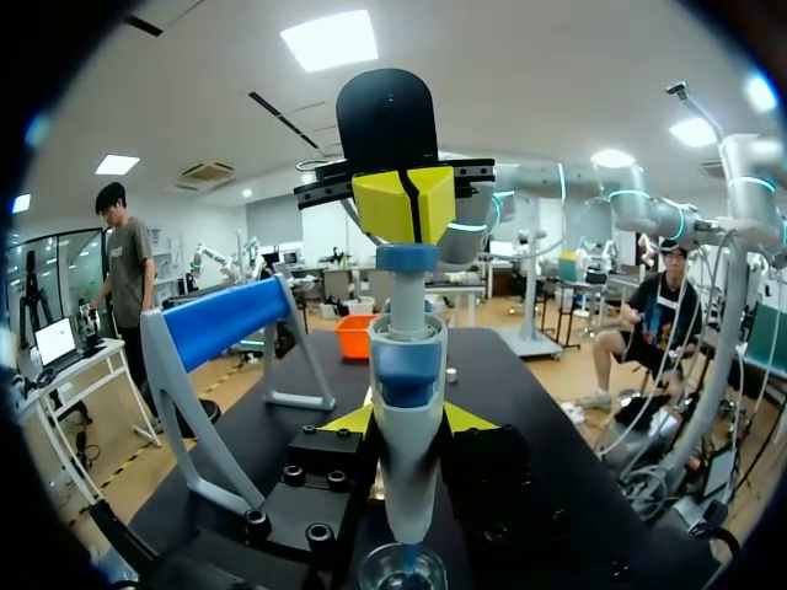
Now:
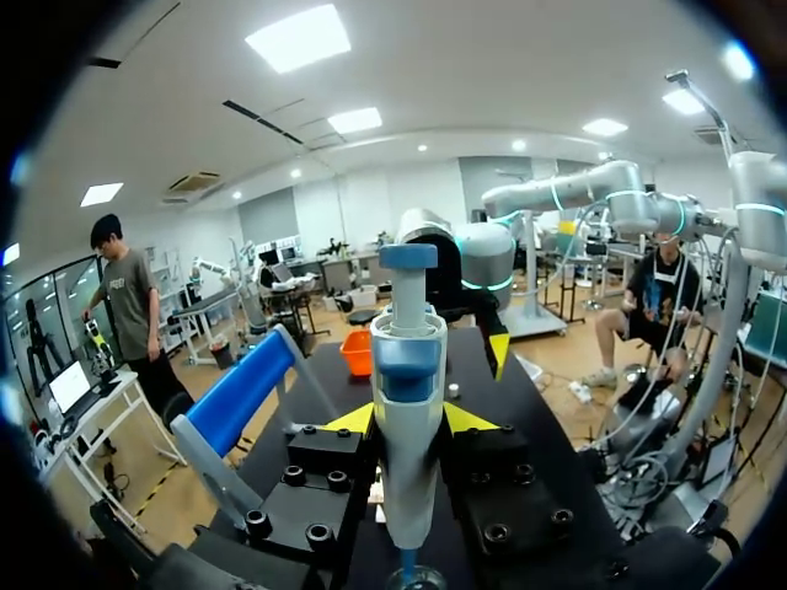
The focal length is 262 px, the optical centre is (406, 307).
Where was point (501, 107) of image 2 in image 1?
[513, 132]
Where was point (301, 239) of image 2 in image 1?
[305, 246]
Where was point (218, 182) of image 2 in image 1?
[231, 176]
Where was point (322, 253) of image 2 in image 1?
[324, 261]
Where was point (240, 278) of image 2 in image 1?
[240, 272]
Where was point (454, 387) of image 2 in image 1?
[452, 371]
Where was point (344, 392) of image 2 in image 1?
[339, 373]
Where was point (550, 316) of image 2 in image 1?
[546, 340]
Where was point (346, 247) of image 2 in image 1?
[348, 258]
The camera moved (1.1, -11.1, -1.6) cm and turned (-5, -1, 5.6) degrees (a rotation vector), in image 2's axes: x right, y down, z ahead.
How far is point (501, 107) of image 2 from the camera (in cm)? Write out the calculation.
Same point in image 1: (513, 132)
Lens distortion: too large to triangulate
Depth by eye ≈ 246.7 cm
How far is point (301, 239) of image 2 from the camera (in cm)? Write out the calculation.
Same point in image 1: (305, 246)
Lens distortion: too large to triangulate
Depth by eye ≈ 542.0 cm
